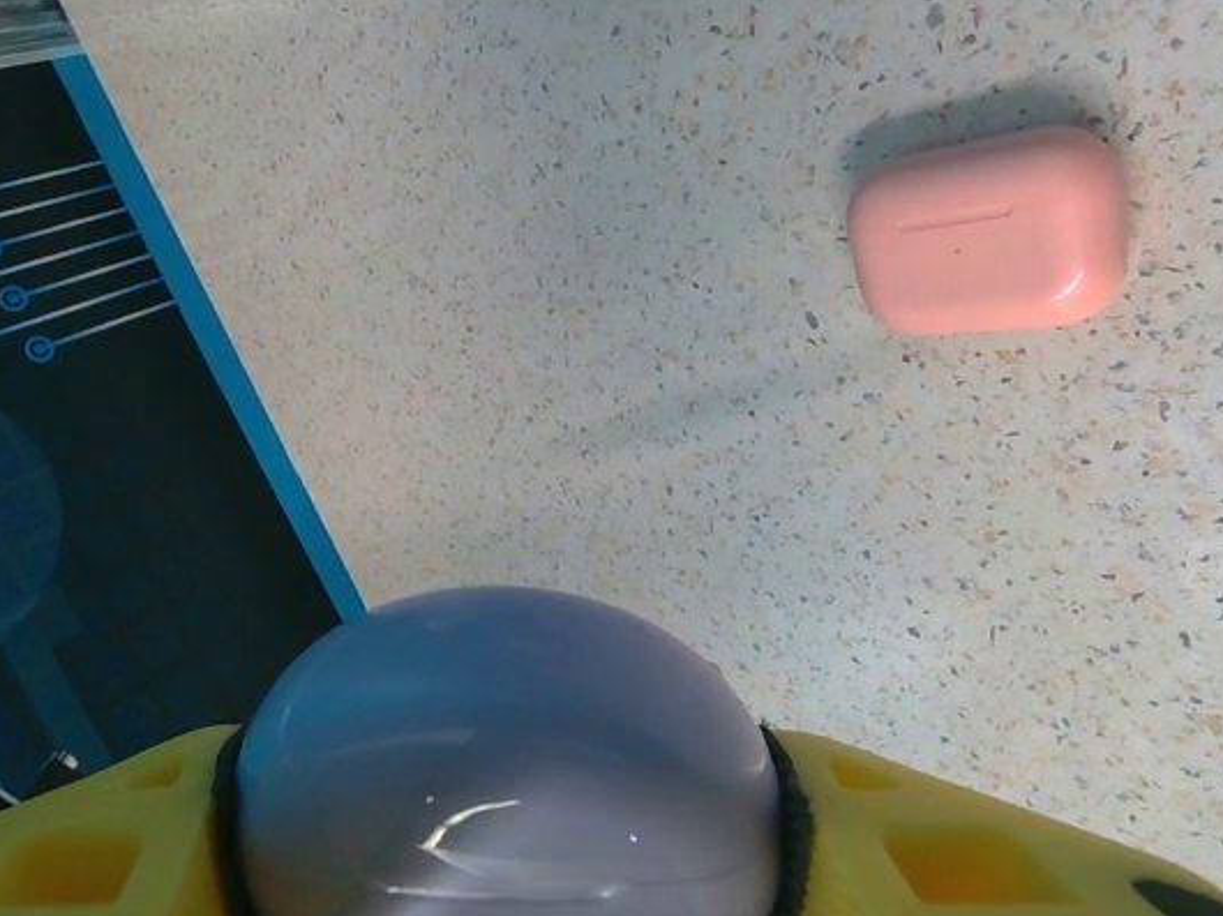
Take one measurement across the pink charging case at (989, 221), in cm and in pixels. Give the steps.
Physical span ≈ 4.3 cm
Edge pixels: (976, 144), (1007, 329)
Span in pixels = √((1007 - 976)² + (329 - 144)²) = 188 px
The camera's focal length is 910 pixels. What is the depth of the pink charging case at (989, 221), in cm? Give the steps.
Distance = focal length × physical span / span in pixels = 910 × 4.3 / 188 = 20.8 cm
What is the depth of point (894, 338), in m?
0.249
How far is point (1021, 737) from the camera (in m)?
0.271
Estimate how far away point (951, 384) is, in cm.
24.3
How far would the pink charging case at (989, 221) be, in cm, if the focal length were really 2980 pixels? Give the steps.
Distance = focal length × physical span / span in pixels = 2980 × 4.3 / 188 = 68.2 cm
